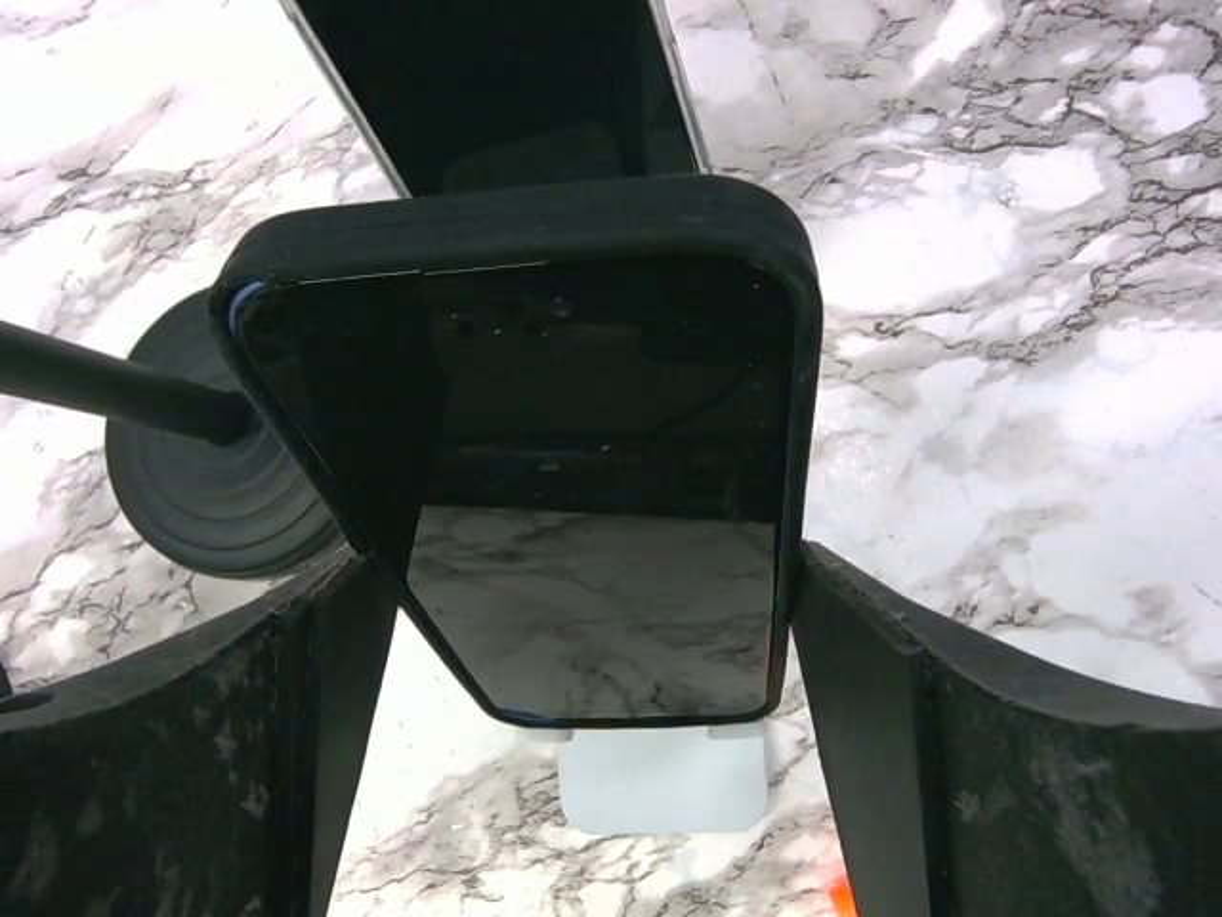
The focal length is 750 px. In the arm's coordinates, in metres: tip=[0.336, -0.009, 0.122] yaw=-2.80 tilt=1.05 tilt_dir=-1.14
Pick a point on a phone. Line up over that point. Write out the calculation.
Phone: at (541, 392)
Spot straight below the gripper: (587, 562)
Error right in the picture: about 0.004 m
Error up in the picture: about 0.021 m
Picture right, in the arm's axes = (cos(yaw), sin(yaw)) = (cos(-2.80), sin(-2.80)) = (-0.942, -0.335)
Picture up, in the arm's axes = (-sin(yaw), cos(yaw)) = (0.335, -0.942)
Move = error right * picture right + error up * picture up = 0.004 * (-0.942, -0.335) + 0.021 * (0.335, -0.942) = (0.003, -0.021) m
Target = tip + move = (0.336, -0.009) + (0.003, -0.021) = (0.339, -0.030) m
Length of the move = sqrt(0.003^2 + (-0.021)^2) = 0.021 m
Lined up to begin with (within 0.02 m)? 0.021 >= 0.02, so no
